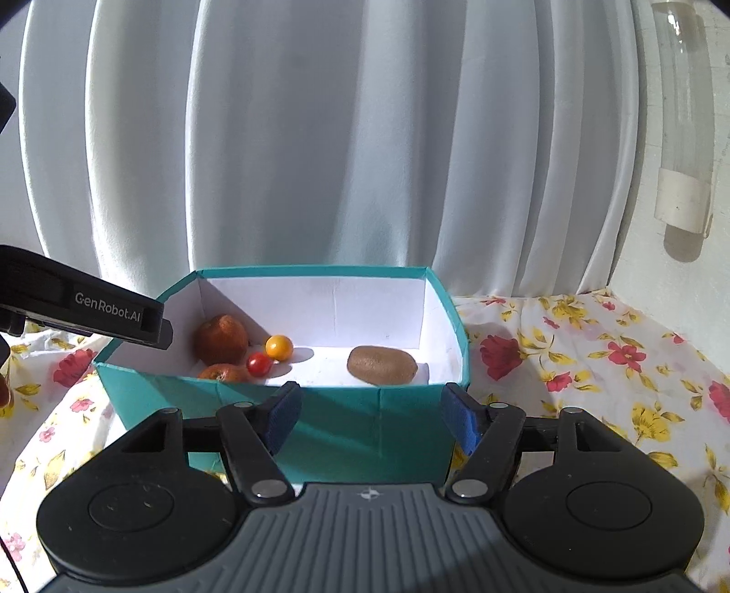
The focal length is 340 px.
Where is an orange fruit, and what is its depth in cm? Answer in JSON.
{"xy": [221, 338], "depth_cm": 36.4}
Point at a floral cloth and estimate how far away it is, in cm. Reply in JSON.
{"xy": [591, 353], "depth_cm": 39.3}
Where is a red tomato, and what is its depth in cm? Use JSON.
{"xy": [259, 363], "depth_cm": 36.1}
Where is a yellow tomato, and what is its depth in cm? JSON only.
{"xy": [279, 349], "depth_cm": 38.6}
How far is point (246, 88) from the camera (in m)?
0.33
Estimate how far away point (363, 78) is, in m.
0.36
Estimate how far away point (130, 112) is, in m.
0.30
